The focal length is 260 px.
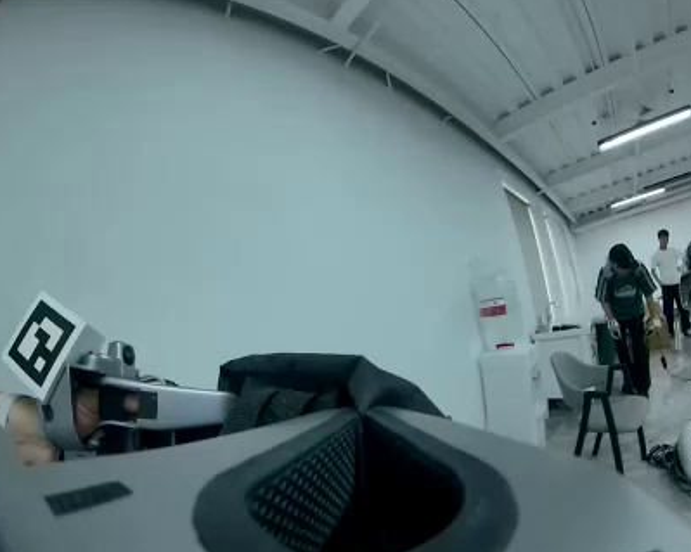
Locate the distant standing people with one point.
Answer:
(662, 282)

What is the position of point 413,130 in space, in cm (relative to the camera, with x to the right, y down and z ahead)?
(44.5, -98.9, 159.3)

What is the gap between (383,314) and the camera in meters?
1.082

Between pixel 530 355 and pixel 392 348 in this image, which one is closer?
pixel 392 348

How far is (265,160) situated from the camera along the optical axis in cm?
93.1

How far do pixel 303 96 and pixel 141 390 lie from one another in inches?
53.39

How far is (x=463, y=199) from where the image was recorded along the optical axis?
1.749 metres

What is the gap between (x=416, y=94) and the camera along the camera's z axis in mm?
1790

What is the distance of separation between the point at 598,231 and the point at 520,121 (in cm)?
355.4

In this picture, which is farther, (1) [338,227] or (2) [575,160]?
(2) [575,160]

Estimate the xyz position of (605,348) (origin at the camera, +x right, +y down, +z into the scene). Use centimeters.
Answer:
(275.1, 80.4, 198.4)

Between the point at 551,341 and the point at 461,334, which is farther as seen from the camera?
the point at 551,341

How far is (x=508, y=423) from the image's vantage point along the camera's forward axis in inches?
47.37

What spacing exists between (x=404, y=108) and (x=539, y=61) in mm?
1237

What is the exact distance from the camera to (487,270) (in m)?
1.413

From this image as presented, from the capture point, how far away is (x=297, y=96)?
1.088 metres

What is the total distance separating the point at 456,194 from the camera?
1712 millimetres

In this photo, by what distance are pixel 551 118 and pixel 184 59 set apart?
3153 mm
